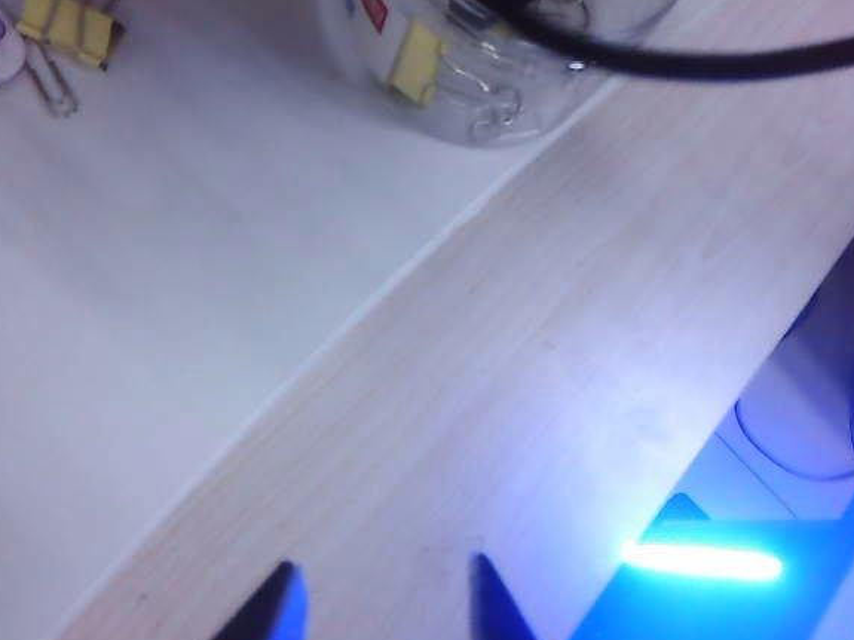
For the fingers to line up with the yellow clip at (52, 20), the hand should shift 0.112 m to the left.
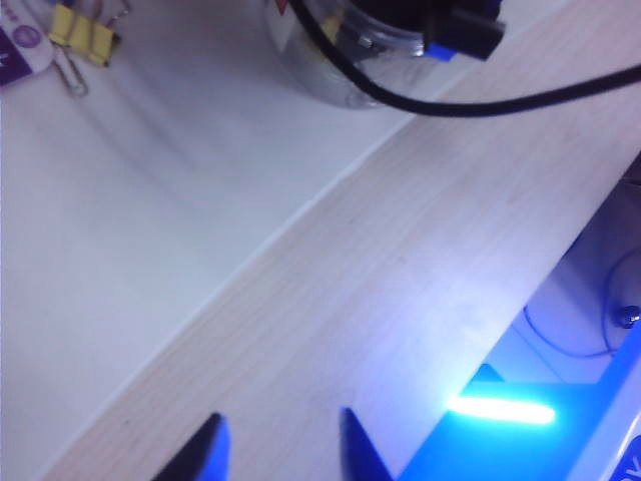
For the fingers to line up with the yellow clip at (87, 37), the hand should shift 0.099 m to the left.
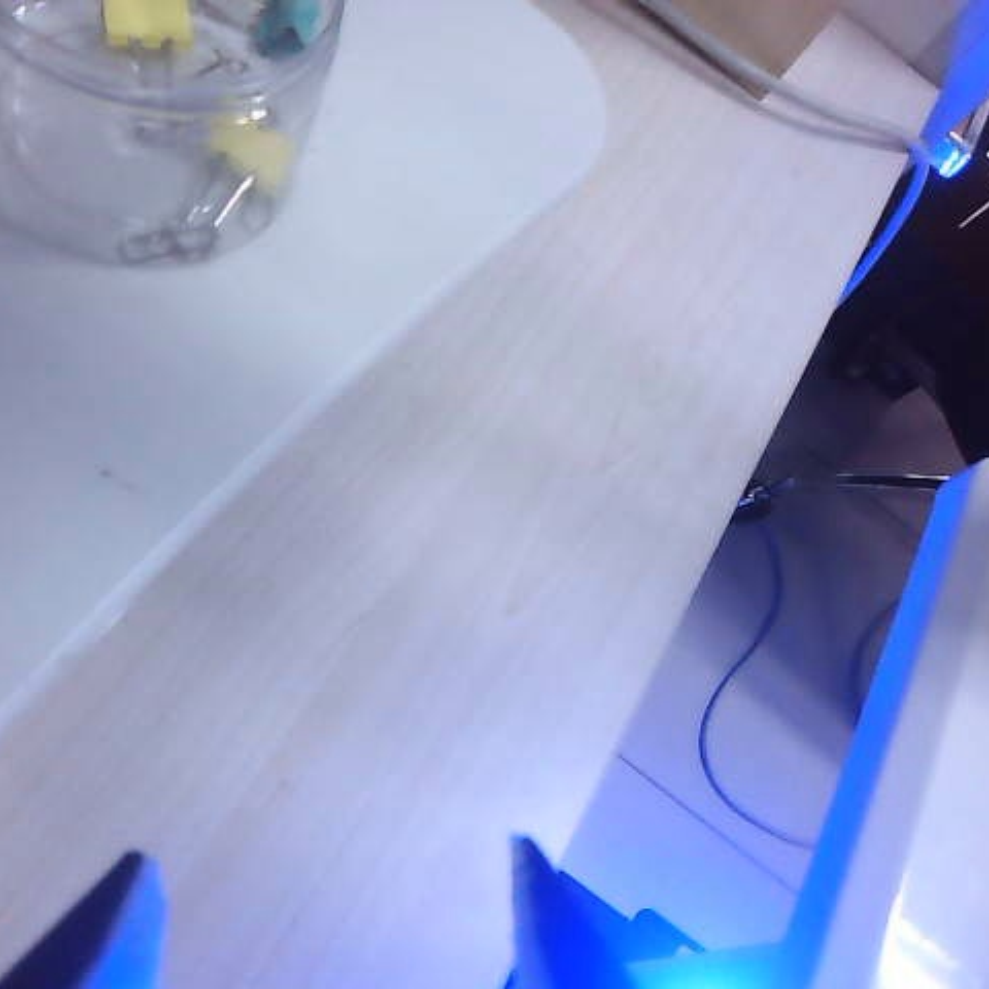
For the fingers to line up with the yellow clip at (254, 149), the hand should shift 0.046 m to the left.
